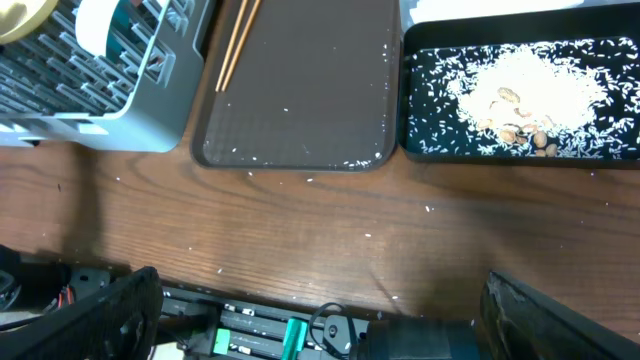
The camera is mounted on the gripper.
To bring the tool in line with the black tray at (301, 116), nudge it left.
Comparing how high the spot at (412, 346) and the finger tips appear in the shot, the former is lower.
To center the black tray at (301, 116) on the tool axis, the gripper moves 2.5cm left and 3.9cm down.
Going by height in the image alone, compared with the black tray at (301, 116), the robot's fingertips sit lower.
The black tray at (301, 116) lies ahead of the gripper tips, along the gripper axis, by 38.1cm.
